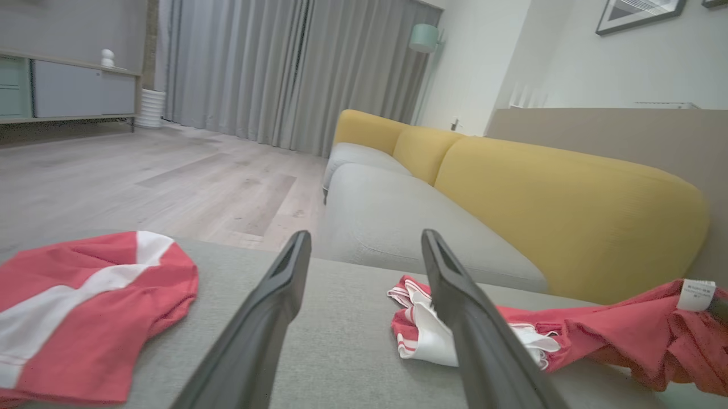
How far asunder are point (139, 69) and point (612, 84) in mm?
3631

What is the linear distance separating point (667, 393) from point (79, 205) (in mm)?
1716

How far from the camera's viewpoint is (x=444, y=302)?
3.14 inches

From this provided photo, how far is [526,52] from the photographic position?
1.691 metres

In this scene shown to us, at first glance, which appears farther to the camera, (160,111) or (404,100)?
(404,100)

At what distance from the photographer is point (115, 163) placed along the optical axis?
5.213ft

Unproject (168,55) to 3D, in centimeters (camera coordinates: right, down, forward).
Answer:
(-222.4, -182.9, 304.1)

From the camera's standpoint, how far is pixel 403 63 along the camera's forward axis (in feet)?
11.123

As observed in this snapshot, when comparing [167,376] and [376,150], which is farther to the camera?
[376,150]

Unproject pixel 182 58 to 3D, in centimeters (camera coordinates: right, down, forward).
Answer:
(-206.9, -181.3, 307.3)

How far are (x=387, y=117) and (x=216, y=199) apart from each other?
104.43 inches

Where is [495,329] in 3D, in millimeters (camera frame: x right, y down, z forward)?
(30, 26, 64)

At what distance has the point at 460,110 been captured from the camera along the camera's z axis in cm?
225.7

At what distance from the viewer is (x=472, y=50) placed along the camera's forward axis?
2256 millimetres

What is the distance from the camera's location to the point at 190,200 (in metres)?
1.384

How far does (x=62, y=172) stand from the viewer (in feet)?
4.247

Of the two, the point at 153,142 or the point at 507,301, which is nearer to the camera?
the point at 507,301

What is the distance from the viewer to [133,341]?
19.4cm

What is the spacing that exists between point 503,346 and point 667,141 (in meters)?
1.215

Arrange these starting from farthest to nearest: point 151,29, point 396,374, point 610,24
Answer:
point 151,29 → point 610,24 → point 396,374

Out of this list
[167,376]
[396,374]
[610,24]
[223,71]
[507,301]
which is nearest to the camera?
[167,376]

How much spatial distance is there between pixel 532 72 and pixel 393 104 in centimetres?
200.5

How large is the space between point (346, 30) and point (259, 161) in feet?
6.373
